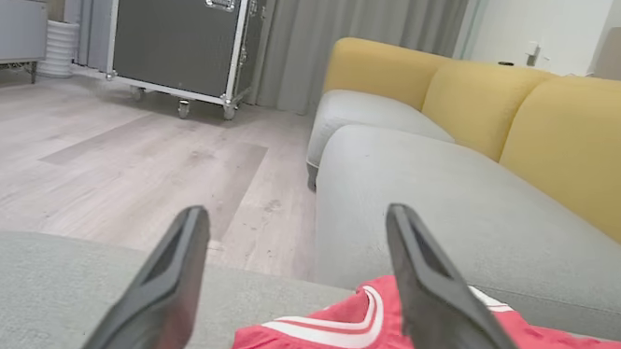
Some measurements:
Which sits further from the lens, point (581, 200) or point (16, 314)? point (581, 200)
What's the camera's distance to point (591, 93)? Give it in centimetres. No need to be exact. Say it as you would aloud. one hundred twenty-seven centimetres
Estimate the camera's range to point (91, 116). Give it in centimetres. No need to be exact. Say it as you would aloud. two hundred twenty-one centimetres
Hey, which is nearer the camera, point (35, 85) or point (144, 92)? point (35, 85)
